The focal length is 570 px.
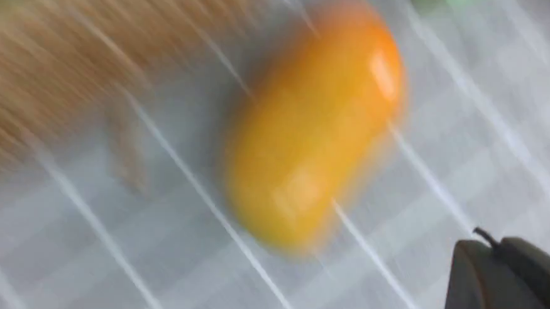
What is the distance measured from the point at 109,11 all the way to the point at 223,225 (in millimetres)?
128

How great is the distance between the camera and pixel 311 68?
9.67 inches

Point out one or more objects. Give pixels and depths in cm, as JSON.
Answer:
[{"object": "mango", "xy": [313, 119], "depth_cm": 24.1}]

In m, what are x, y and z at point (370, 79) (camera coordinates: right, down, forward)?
(0.041, -0.033, 0.245)

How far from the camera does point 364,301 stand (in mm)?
278

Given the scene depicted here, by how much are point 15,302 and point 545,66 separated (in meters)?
0.293

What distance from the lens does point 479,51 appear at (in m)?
0.307

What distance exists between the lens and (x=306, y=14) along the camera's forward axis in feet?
0.979

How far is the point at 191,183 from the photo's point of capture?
0.277 metres

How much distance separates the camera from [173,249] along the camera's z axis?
27.2cm

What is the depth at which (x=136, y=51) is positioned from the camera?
0.760ft

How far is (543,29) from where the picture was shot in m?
0.312

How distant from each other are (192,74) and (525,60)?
17.9 centimetres

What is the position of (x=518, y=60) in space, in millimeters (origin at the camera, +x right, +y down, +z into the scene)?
(131, -51, 308)

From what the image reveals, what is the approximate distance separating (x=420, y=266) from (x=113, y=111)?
0.169m
